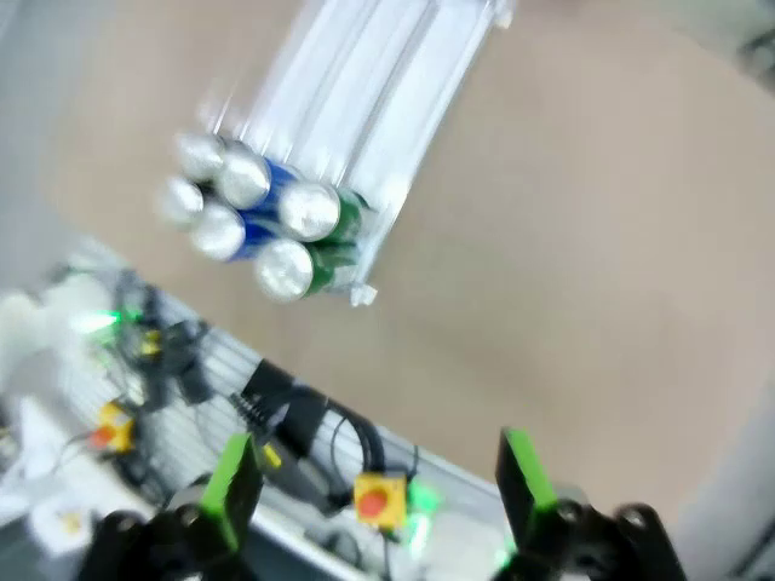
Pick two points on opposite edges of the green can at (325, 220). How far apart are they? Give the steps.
Physical size ≈ 4.5 cm
Endpoints: (324, 241), (327, 185)
Apparent size = √((327 − 324)² + (241 − 185)²) = 56 px
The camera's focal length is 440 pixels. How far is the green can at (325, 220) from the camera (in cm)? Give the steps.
Distance from the camera = focal length × physical size / apparent size = 440 × 4.5 / 56 = 35.4 cm
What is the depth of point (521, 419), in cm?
46.2
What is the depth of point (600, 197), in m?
0.41
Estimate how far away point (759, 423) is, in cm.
109.1
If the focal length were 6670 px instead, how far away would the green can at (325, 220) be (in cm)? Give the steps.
Distance from the camera = focal length × physical size / apparent size = 6670 × 4.5 / 56 = 536.0 cm
